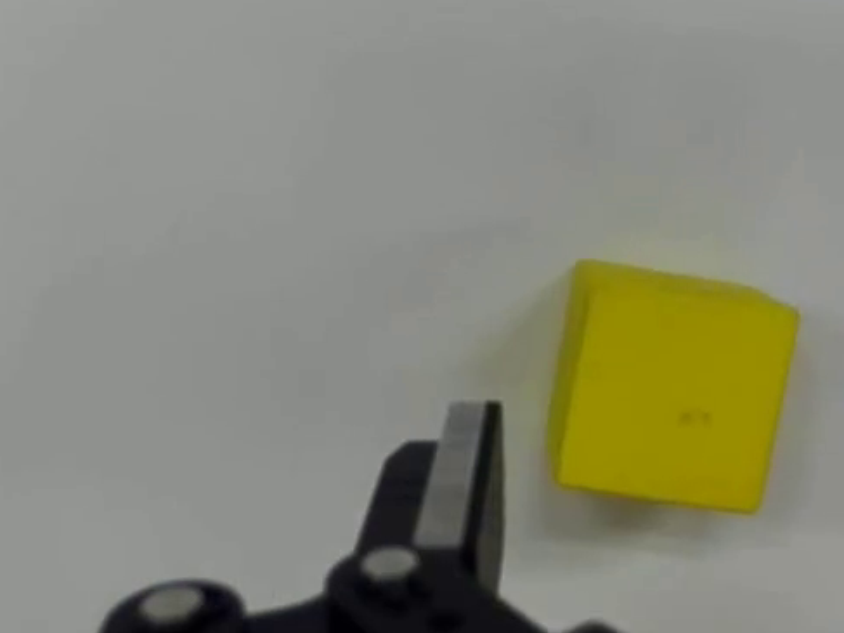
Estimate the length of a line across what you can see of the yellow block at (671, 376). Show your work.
Physical size ≈ 5.4 cm
Edges: (649, 504), (689, 277)
Size in the image = sqrt((689 - 649)^2 + (504 - 277)^2) = 230 px
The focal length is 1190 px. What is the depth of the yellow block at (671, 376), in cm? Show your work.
Distance from the camera = focal length * physical size / size in the image = 1190 * 5.4 / 230 = 27.9 cm
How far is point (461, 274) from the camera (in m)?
0.314
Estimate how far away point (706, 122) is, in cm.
31.3
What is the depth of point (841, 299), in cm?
32.2
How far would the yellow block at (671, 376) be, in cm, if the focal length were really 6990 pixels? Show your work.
Distance from the camera = focal length * physical size / size in the image = 6990 * 5.4 / 230 = 164.1 cm
